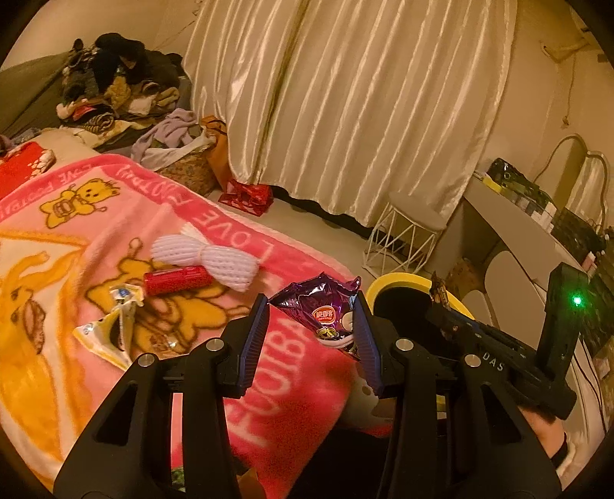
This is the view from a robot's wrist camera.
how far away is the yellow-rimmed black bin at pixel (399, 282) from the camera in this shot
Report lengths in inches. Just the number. 16.3
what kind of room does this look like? a cluttered bedroom
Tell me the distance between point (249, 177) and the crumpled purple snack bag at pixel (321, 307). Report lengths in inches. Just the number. 57.6
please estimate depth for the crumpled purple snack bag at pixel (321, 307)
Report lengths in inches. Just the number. 4.8
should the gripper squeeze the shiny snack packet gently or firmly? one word gently
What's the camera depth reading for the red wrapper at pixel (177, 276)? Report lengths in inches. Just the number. 10.1
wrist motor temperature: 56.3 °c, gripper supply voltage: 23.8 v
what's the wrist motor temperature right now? the wrist motor is at 56.3 °c.
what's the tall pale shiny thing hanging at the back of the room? a curtain
